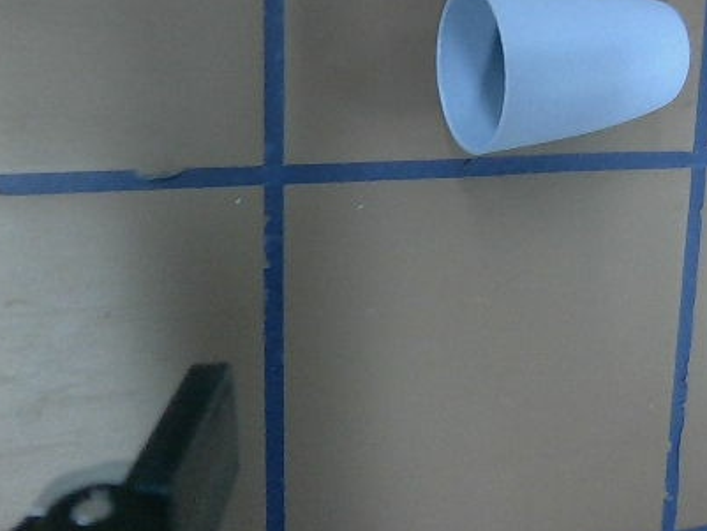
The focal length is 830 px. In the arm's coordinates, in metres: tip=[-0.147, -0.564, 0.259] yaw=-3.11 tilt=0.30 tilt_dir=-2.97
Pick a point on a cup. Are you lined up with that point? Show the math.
Cup: pixel (542, 62)
Where the gripper would land: (300, 174)
Offset right in the image ~ 0.096 m
Offset up in the image ~ 0.054 m
Image right, in the arm's axes = (cos(yaw), sin(yaw)) = (cos(-3.11), sin(-3.11)) = (-1.000, -0.032)
Image up, in the arm's axes = (-sin(yaw), cos(yaw)) = (0.032, -1.000)
Move = offset right * image right + offset up * image up = 0.096 * (-1.000, -0.032) + 0.054 * (0.032, -1.000) = (-0.094, -0.057) m
Goal = tip + move = (-0.147, -0.564) + (-0.094, -0.057) = (-0.241, -0.621) m
Distance to move = sqrt((-0.094)**2 + (-0.057)**2) = 0.110 m
Lined up (within 0.02 m)? 0.110 >= 0.02, so no
